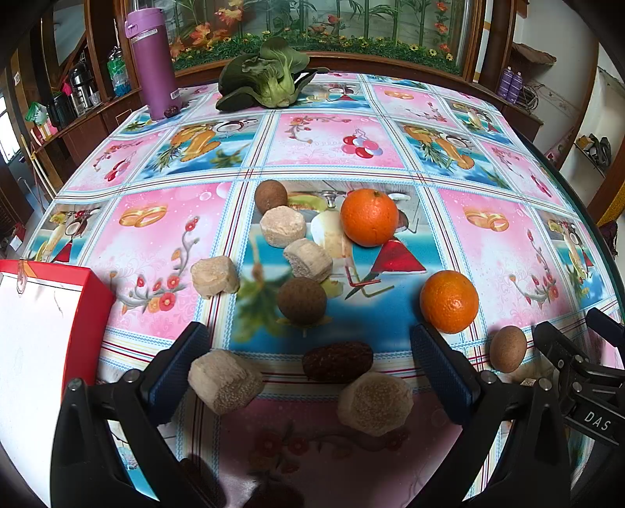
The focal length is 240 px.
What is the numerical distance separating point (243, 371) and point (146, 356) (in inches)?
2.57

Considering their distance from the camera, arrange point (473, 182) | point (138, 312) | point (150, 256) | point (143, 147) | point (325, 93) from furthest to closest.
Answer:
point (325, 93) > point (143, 147) > point (473, 182) > point (150, 256) > point (138, 312)

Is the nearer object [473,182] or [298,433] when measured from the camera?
[298,433]

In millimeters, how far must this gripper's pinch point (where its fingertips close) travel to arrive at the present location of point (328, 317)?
18

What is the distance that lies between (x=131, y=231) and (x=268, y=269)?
0.12 meters

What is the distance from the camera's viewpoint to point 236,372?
0.266 ft

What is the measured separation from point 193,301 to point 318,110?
0.894ft

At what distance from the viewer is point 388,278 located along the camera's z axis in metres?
0.13

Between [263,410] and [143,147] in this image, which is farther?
[143,147]

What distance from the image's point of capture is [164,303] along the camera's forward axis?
11.9 centimetres

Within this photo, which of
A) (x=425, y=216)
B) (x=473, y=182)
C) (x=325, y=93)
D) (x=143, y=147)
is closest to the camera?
(x=425, y=216)

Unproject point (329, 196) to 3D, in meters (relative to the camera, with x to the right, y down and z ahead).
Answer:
(0.014, -0.043, 0.166)

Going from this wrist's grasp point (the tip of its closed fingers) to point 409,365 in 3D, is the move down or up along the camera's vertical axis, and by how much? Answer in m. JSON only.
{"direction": "down", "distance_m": 0.018}

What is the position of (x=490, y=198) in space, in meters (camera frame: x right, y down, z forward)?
(0.173, -0.057, 0.177)

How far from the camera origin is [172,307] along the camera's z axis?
118 mm

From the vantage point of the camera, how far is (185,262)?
0.444ft

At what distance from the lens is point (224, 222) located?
0.504 feet

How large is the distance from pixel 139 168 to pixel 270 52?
0.21 m

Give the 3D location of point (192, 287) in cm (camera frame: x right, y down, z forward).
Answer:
(-6.7, 1.7, 12.6)

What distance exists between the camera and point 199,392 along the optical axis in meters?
0.07

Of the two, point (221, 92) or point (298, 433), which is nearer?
point (298, 433)

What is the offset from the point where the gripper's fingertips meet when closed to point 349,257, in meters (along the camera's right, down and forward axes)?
(0.023, -0.035, 0.007)

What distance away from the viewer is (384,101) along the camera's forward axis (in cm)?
30.9

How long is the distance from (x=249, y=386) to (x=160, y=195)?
172 millimetres

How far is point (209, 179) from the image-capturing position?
0.18 meters

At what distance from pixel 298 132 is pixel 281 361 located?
21.8 centimetres

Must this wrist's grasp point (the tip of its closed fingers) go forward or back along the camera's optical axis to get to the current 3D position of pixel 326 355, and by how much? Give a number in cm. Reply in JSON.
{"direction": "back", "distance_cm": 3.8}
